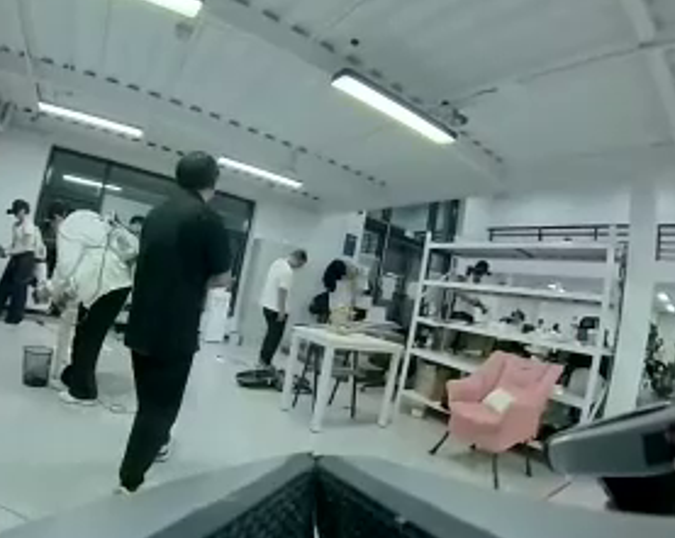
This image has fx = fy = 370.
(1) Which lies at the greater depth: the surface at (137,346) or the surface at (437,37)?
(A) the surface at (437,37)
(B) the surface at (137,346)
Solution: A
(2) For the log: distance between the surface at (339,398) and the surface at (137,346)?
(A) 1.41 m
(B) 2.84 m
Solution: B
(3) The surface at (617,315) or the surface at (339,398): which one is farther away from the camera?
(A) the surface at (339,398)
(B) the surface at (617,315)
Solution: A
